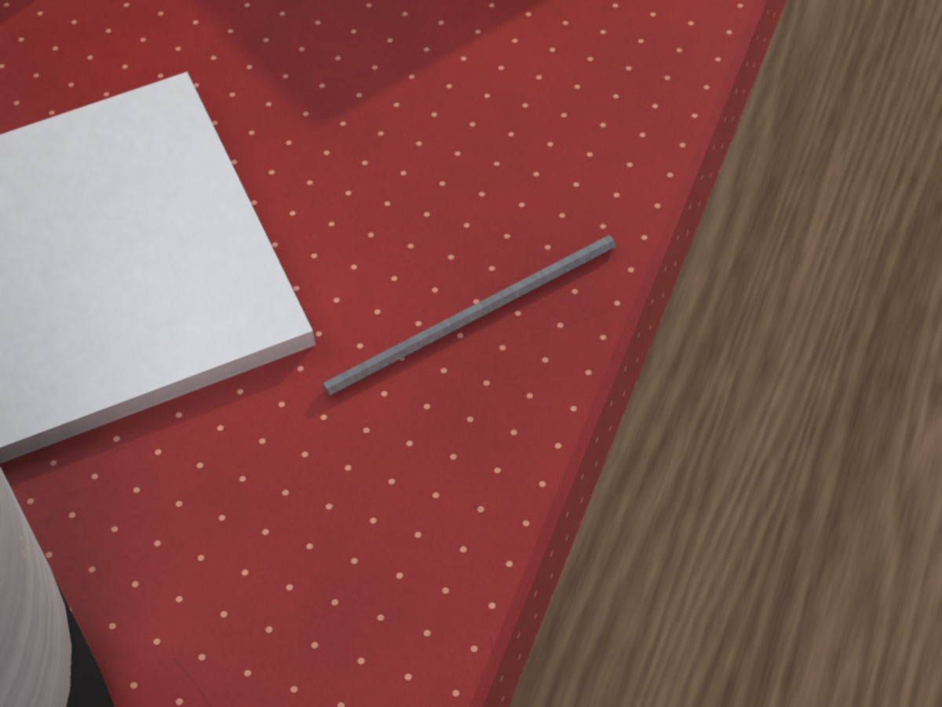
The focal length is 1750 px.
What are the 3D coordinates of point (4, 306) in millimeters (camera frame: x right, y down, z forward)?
(-99, -10, 372)

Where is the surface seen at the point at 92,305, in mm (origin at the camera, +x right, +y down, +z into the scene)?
(-80, -10, 371)

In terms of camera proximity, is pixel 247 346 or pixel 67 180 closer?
pixel 247 346

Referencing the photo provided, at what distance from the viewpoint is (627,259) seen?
1.245 ft

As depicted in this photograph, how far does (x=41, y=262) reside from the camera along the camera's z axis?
379 mm

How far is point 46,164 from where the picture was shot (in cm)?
39.5

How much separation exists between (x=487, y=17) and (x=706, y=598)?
2.552 feet

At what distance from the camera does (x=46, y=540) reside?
0.345 metres

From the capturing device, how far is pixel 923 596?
1.142 m

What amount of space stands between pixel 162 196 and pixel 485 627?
0.126 meters

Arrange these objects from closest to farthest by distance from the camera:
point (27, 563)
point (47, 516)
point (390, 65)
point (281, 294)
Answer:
point (27, 563), point (47, 516), point (281, 294), point (390, 65)

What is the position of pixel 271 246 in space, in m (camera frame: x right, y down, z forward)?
(-0.043, -0.023, 0.379)

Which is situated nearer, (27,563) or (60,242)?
(27,563)

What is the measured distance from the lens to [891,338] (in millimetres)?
1262

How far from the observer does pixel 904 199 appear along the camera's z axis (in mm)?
1336

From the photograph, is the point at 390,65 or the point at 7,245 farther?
the point at 390,65

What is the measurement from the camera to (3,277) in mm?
377

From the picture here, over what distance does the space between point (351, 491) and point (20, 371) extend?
7.5cm

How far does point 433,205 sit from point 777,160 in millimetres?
1011

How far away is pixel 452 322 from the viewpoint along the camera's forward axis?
36.8cm

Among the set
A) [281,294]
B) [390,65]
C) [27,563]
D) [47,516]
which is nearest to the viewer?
[27,563]

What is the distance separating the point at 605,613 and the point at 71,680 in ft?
2.892

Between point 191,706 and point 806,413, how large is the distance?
950 millimetres
